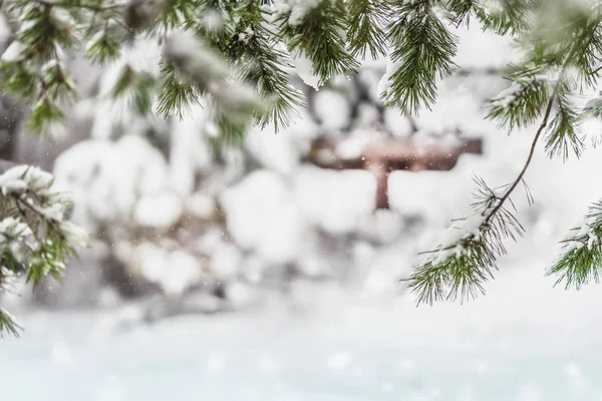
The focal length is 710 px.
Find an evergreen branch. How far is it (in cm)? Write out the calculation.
Location: (479, 232)
Opposite edges: (430, 302), (579, 41)
Size in pixels = √((579 - 430)² + (302 - 41)²) = 301 px
Real size ≈ 36.1 cm
Distance = focal length × real size / size in pixels = 710 × 36.1 / 301 = 85.2 cm
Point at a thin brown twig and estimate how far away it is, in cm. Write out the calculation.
Location: (534, 139)
Opposite edges: (486, 226), (580, 41)
Size in pixels = √((580 - 486)² + (226 - 41)²) = 208 px
Real size ≈ 25.0 cm
Distance = focal length × real size / size in pixels = 710 × 25.0 / 208 = 85.3 cm
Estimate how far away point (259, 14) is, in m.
0.820
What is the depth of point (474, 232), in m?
0.844
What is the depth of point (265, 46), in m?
0.846
